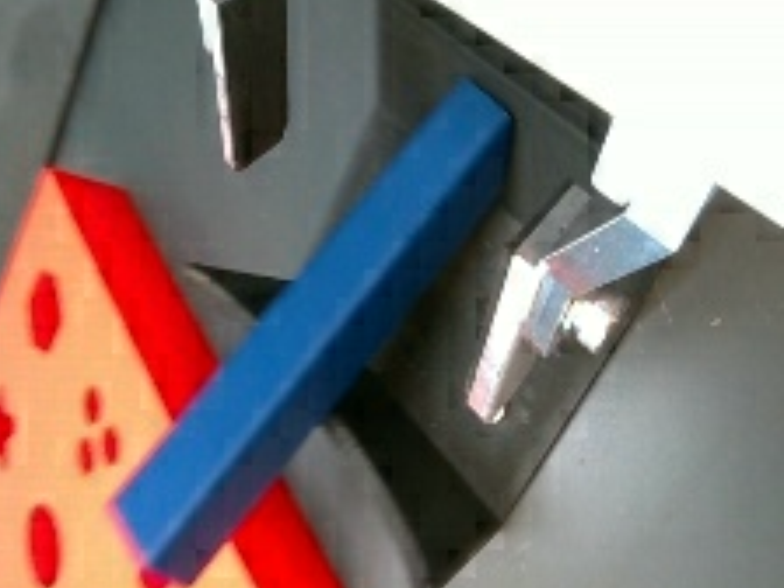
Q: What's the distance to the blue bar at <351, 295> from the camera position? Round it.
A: Approx. 16 cm.
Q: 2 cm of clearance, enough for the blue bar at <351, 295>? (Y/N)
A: N.
